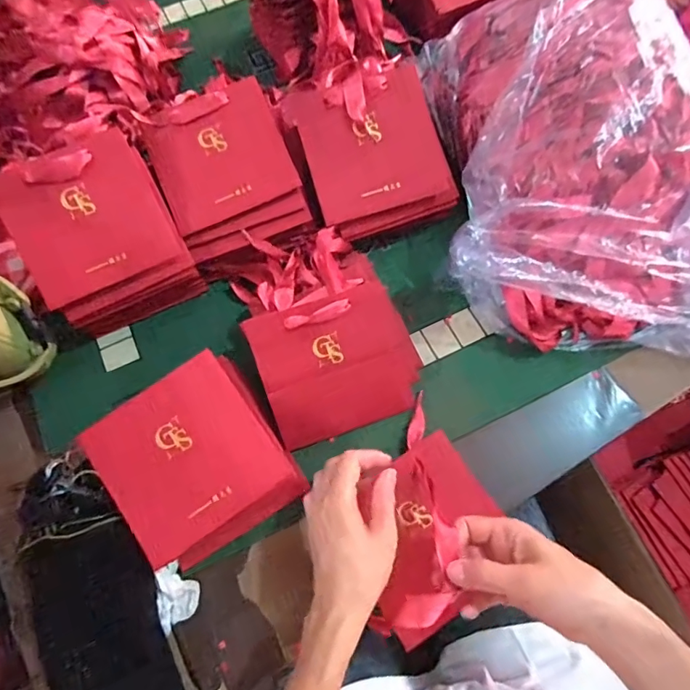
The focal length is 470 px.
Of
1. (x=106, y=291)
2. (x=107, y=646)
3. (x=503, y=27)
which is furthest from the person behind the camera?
(x=503, y=27)

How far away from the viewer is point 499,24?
53.6cm

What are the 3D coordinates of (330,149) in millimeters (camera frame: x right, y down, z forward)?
(-15, -209, 502)

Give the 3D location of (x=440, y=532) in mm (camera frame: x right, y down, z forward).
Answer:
(76, 149, 376)

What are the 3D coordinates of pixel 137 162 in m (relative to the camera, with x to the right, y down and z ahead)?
(-0.211, -0.186, 0.479)

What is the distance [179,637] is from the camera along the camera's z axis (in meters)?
0.427

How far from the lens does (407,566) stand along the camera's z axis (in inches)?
16.66

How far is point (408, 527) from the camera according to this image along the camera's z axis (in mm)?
440

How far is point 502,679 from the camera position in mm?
462

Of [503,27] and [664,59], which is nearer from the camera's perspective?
[664,59]

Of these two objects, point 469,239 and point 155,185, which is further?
point 155,185

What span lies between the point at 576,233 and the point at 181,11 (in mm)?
683

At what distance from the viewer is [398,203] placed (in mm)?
515

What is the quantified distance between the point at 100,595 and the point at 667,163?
65.1 cm

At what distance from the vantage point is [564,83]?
0.467 m

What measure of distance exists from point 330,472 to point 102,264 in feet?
1.007

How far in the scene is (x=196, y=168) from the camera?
501 mm

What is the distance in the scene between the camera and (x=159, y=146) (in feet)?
1.648

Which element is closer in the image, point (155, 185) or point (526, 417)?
point (155, 185)

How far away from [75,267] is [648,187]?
55.8 cm

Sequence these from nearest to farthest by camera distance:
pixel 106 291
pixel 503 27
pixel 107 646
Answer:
pixel 107 646, pixel 106 291, pixel 503 27

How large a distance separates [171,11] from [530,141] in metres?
0.601

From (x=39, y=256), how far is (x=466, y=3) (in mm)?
602
